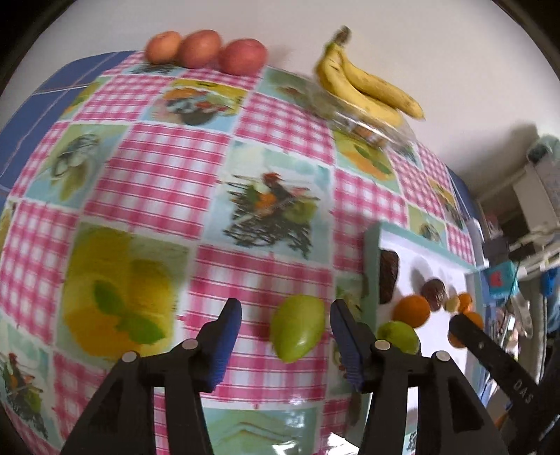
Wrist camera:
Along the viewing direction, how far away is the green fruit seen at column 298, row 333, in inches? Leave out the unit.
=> 5
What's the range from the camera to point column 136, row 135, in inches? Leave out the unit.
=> 7
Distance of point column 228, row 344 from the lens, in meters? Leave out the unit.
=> 0.08
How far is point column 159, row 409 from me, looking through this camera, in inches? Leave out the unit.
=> 4
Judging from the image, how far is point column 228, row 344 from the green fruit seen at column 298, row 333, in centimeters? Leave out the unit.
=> 6
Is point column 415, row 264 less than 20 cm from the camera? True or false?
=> False.
